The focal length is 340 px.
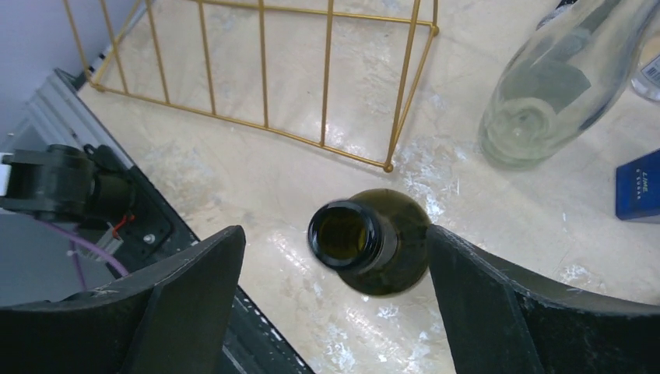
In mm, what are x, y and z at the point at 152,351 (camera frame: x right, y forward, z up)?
(-46, 83, -40)

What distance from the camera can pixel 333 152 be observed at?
425mm

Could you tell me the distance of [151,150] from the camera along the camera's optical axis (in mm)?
516

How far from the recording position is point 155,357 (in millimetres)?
84

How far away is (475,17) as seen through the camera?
0.426 m

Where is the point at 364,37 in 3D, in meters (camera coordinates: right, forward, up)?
(0.039, 0.459, 0.211)

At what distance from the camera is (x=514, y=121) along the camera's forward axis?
0.287m

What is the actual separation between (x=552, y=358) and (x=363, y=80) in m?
0.432

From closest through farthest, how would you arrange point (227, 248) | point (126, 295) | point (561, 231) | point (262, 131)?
point (126, 295), point (227, 248), point (561, 231), point (262, 131)

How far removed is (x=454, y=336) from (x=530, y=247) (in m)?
0.315

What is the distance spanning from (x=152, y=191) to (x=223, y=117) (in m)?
0.155

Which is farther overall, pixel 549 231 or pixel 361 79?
pixel 361 79

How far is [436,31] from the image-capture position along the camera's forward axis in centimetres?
43.2

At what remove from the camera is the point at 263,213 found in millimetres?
452

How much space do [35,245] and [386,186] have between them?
0.562 m

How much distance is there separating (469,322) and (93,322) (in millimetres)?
89

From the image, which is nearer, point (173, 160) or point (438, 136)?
point (438, 136)

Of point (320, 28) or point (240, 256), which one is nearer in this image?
point (240, 256)

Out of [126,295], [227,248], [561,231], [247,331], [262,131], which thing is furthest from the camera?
[262,131]

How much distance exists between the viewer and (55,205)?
37.0 centimetres

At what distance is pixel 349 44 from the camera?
1.519 ft

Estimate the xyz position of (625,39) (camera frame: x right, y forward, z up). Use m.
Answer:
(0.157, 0.181, 0.082)

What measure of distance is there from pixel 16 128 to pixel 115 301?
2.444 ft
